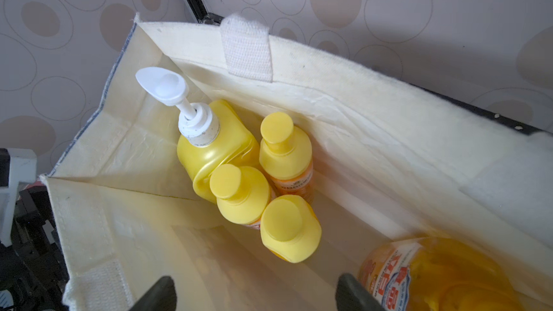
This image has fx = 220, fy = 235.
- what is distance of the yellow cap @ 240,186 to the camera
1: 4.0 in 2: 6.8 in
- 2
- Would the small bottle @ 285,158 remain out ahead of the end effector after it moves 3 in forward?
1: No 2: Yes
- 2
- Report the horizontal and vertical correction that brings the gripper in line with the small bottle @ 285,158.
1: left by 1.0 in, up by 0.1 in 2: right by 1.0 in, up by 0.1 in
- 2
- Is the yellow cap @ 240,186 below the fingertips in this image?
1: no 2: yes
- 1
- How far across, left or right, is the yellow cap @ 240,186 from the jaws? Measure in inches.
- left by 0.5 in
